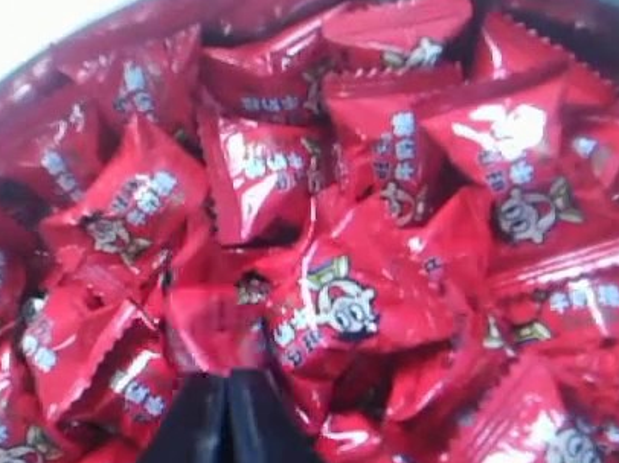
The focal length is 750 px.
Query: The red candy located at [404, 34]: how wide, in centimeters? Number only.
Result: 1.4
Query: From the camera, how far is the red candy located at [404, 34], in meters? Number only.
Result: 0.155
